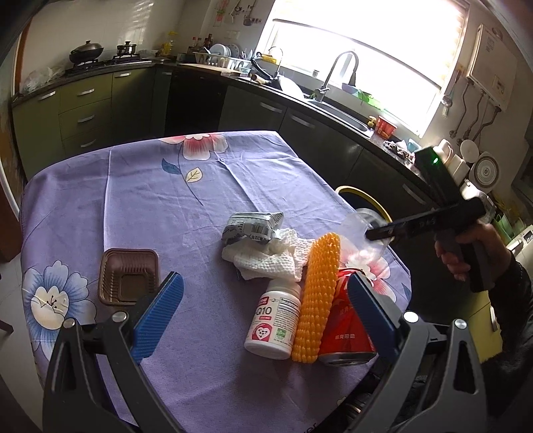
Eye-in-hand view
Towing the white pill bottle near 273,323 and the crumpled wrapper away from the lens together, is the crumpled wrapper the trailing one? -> No
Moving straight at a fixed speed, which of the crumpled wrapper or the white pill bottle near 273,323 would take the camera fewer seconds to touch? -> The white pill bottle
